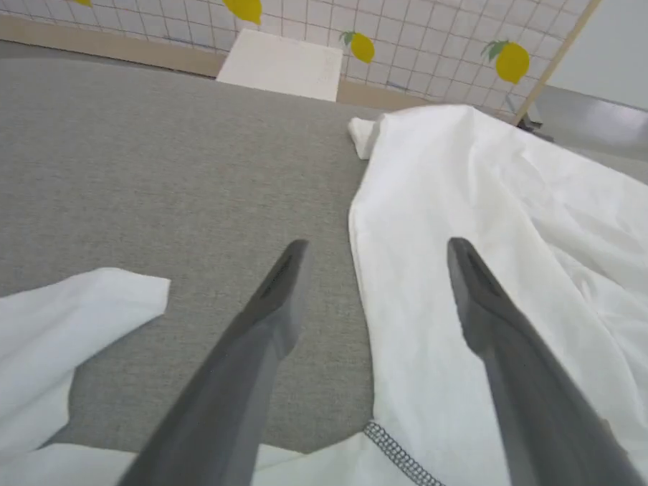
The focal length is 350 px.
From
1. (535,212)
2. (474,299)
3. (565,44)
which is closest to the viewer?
(474,299)

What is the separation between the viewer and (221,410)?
0.224ft

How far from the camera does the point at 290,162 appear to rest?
0.271 meters

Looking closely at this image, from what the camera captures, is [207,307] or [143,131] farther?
[143,131]

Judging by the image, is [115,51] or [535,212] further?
[115,51]

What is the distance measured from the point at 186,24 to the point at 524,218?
2.662 ft

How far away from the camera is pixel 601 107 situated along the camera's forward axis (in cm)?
99.7

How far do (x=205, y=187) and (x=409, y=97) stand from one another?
722 millimetres

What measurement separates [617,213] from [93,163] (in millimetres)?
419

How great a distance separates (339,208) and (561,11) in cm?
72.4

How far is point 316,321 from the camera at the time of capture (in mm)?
203

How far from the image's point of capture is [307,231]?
9.25 inches

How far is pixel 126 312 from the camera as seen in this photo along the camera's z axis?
7.73 inches

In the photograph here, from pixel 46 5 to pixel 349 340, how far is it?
0.999 metres

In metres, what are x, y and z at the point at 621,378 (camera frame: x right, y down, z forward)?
(0.182, 0.085, 0.197)

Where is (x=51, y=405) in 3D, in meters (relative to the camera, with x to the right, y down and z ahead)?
(-0.124, 0.074, 0.174)

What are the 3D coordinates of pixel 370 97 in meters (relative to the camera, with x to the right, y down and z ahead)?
(0.115, -0.360, 0.844)

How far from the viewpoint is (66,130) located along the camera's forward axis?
0.275 m

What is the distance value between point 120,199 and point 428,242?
0.204 meters

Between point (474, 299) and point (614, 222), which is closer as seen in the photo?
point (474, 299)

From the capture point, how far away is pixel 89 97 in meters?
0.299

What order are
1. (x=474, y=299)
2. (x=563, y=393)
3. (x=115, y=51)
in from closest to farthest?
1. (x=563, y=393)
2. (x=474, y=299)
3. (x=115, y=51)

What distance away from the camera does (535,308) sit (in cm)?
22.1
